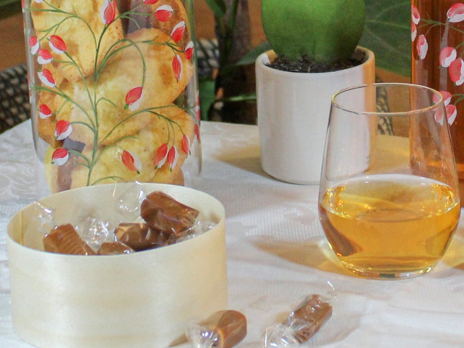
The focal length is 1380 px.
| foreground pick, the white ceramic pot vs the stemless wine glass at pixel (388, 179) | stemless wine glass |
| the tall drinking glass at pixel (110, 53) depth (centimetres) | 80 |
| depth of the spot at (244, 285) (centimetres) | 76 |
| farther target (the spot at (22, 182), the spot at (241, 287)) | spot at (22, 182) |
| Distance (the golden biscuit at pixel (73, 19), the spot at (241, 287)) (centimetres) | 18 |
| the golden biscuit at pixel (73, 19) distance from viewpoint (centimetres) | 80 |
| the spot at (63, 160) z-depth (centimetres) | 82 |
